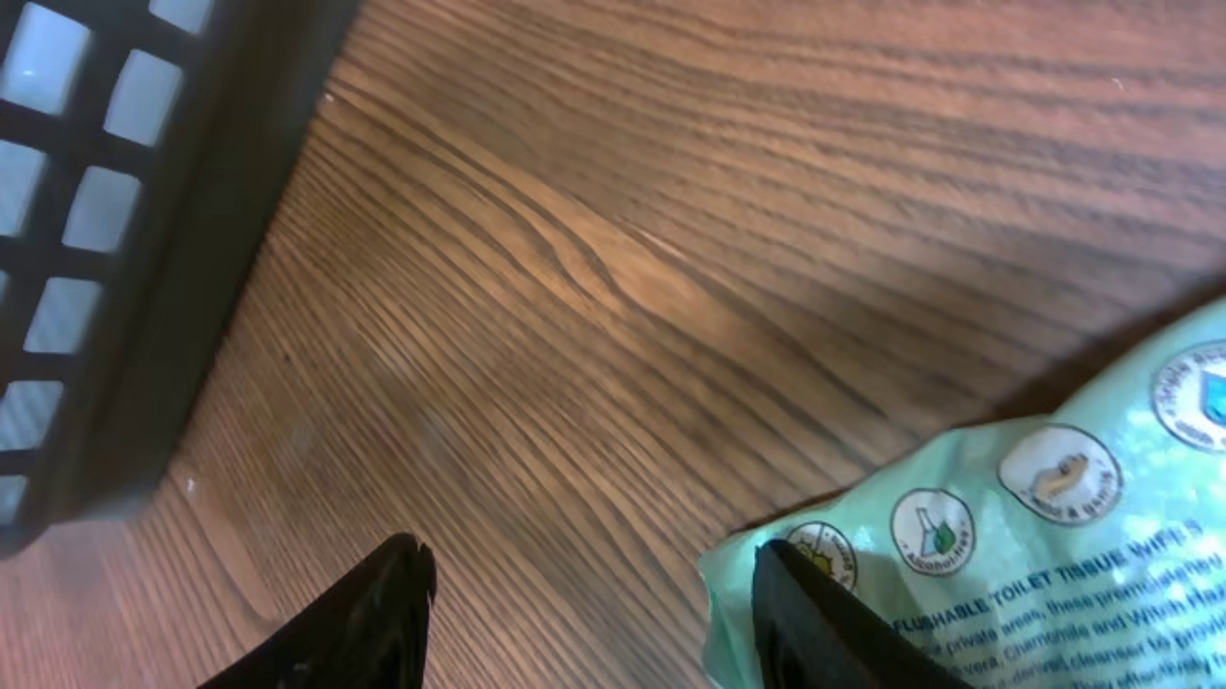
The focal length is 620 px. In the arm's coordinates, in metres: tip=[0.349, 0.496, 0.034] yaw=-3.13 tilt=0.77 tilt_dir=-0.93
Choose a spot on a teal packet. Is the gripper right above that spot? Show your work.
Teal packet: pixel (1023, 544)
Going straight down, the gripper lands at: (702, 537)
Error right in the picture ≈ 0.056 m
Error up in the picture ≈ 0.004 m
Picture right, in the arm's axes = (cos(yaw), sin(yaw)) = (cos(-3.13), sin(-3.13)) = (-1.000, -0.012)
Picture up, in the arm's axes = (-sin(yaw), cos(yaw)) = (0.012, -1.000)
Move = error right × picture right + error up × picture up = 0.056 × (-1.000, -0.012) + 0.004 × (0.012, -1.000) = (-0.056, -0.005) m
Goal = tip + move = (0.349, 0.496) + (-0.056, -0.005) = (0.293, 0.491) m
Distance to move = √((-0.056)² + (-0.005)²) = 0.056 m
Lined up (within 0.02 m)? 0.056 ≥ 0.02, so no
